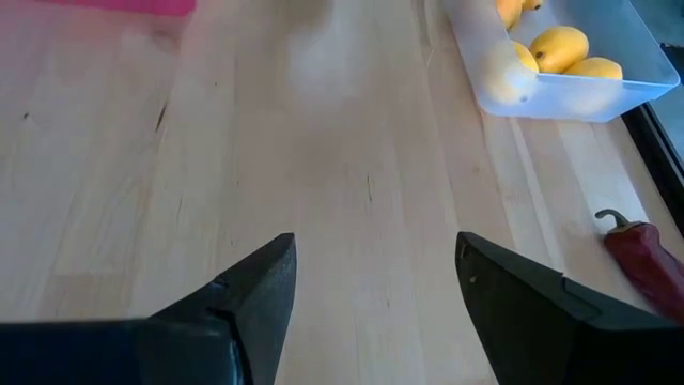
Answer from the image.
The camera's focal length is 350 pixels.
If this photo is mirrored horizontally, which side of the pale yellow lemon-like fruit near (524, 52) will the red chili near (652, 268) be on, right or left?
left
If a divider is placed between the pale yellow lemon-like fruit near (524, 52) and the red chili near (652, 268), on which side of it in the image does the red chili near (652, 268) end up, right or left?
right
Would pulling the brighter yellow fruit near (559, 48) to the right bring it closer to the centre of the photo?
no
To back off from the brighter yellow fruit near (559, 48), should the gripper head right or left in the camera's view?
left
